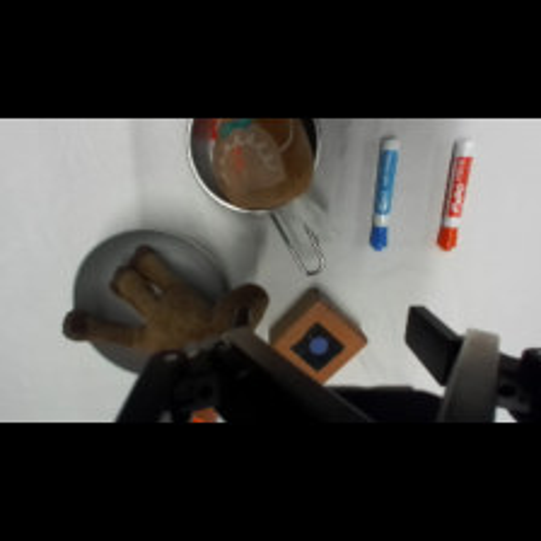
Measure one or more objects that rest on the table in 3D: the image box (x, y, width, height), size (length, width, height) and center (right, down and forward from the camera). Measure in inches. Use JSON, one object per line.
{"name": "red marker", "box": [437, 140, 39, 111], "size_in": [4.8, 0.8, 0.6], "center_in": [8.4, -3.4, 13.6]}
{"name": "orange wooden block", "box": [270, 290, 97, 94], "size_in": [3.7, 3.5, 1.5], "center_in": [2.4, 3.2, 14.8]}

